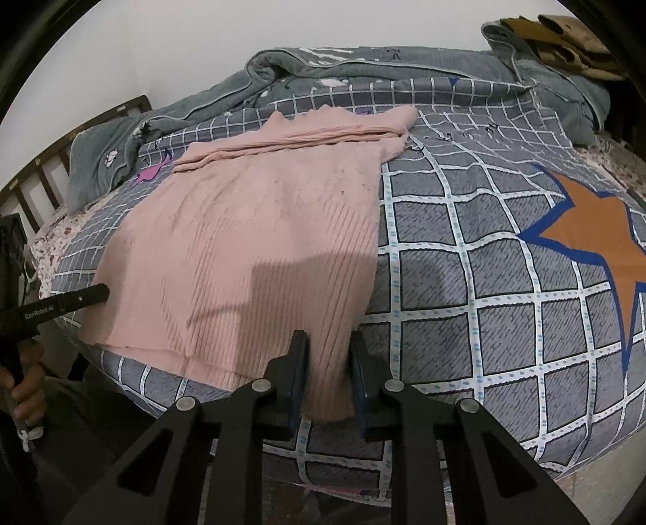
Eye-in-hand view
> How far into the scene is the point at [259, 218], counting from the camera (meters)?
0.160 m.
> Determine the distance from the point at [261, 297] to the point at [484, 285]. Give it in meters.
0.120 m.
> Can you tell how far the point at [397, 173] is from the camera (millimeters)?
177 mm.
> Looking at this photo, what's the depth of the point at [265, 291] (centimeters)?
13.3 cm.
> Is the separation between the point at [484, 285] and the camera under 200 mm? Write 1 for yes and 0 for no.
1
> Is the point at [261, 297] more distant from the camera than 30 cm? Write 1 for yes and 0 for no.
0
